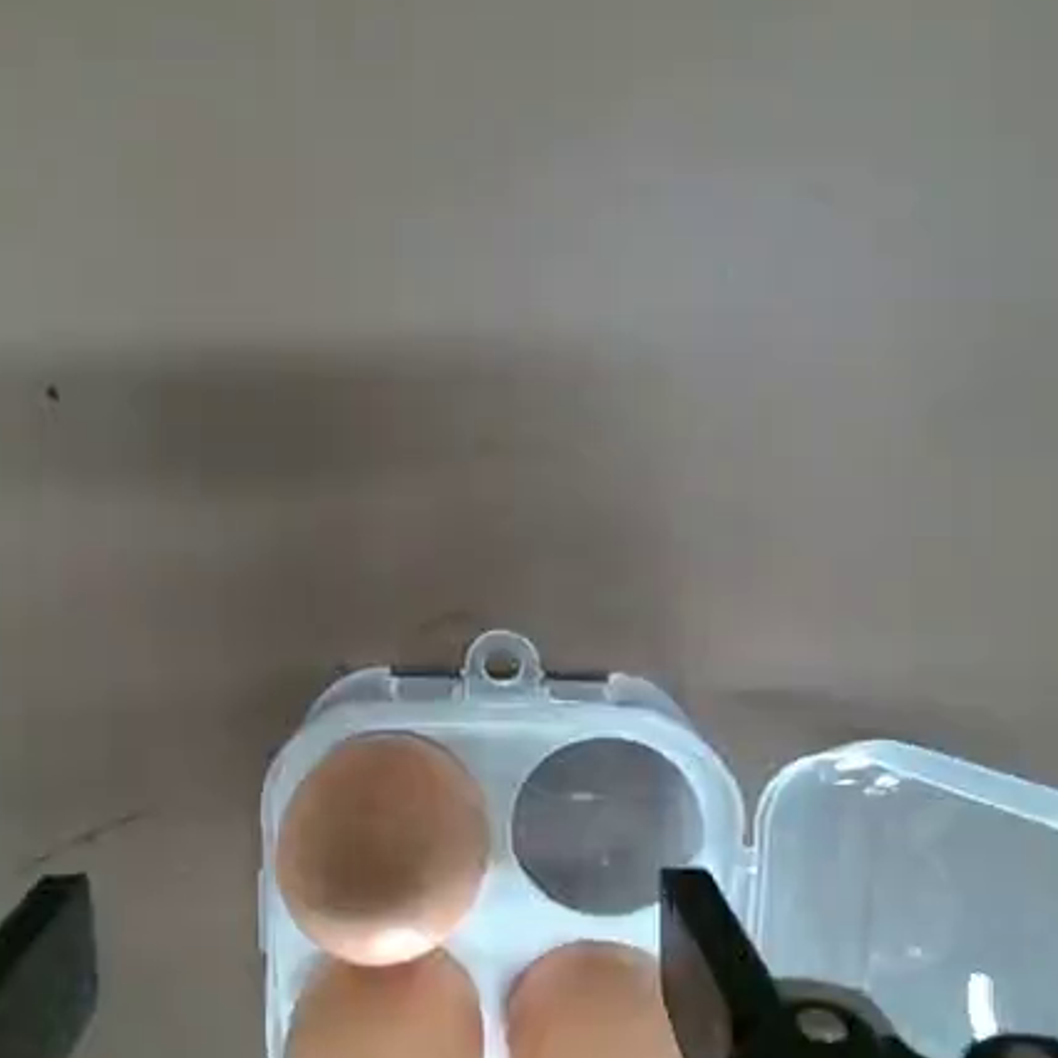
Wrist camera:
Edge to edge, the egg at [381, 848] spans 1.6 inches.
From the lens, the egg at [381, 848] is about 7.2 inches away.
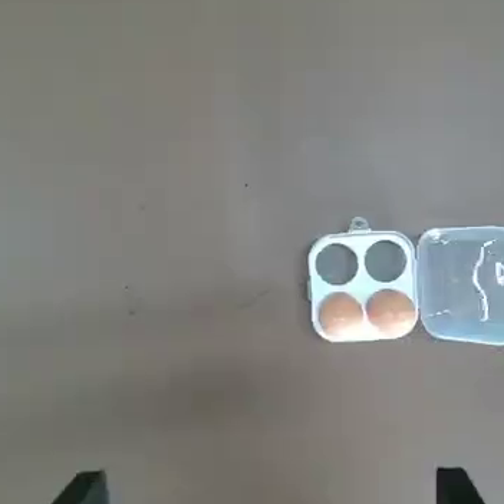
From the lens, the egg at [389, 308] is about 20.7 inches away.
